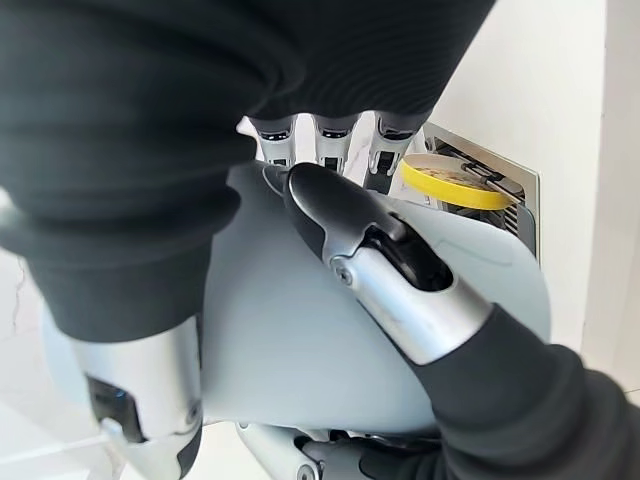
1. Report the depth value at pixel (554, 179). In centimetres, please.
It's 28.9 cm away.
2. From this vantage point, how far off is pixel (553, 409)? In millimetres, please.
I'd estimate 67 mm.
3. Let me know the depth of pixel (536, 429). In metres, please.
It's roughly 0.067 m from the lens.
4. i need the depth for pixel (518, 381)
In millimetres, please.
That's 69 mm.
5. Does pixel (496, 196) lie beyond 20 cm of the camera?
yes
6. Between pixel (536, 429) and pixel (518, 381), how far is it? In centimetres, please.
Close to 1.0 cm.
